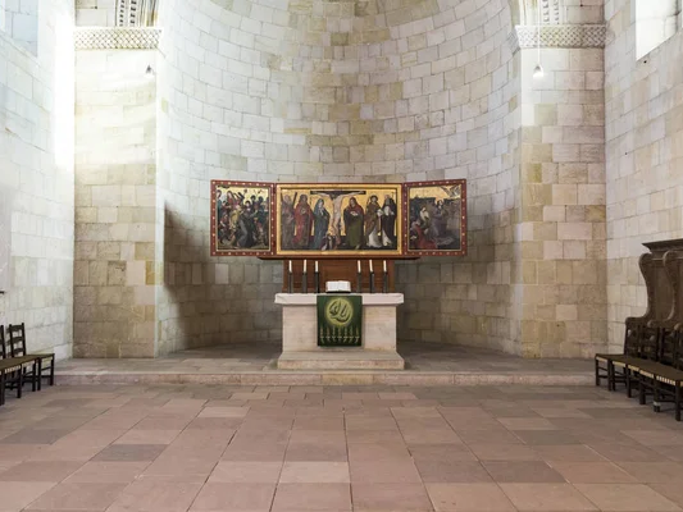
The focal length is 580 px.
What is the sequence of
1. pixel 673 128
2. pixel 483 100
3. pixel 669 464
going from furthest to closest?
1. pixel 483 100
2. pixel 673 128
3. pixel 669 464

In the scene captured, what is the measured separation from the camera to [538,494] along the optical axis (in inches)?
178

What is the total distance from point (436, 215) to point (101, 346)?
700cm

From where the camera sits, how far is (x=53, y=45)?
10.4m

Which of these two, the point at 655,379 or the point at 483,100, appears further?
the point at 483,100

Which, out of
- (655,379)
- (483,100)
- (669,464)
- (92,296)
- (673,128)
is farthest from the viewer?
(483,100)

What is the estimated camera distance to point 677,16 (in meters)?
10.3

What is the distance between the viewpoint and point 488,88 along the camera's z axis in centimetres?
1295

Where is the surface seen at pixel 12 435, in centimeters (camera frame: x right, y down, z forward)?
(-350, 191, 605)

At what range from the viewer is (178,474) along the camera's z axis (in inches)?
194

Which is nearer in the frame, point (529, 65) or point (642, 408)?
point (642, 408)

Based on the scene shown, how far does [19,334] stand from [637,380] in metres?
9.49

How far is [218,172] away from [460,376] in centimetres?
751

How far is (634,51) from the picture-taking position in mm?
10305

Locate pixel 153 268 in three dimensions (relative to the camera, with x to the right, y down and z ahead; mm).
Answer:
(-3666, 237, 11135)

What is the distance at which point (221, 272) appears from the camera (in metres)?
13.6

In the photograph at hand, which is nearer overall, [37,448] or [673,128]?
[37,448]

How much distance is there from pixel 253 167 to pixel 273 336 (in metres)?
4.24

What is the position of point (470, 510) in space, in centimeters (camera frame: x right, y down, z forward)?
(94, 186, 423)

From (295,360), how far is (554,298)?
524 centimetres

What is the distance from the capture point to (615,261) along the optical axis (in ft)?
36.1

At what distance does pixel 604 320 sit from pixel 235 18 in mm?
10632

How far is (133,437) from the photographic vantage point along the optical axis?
239 inches
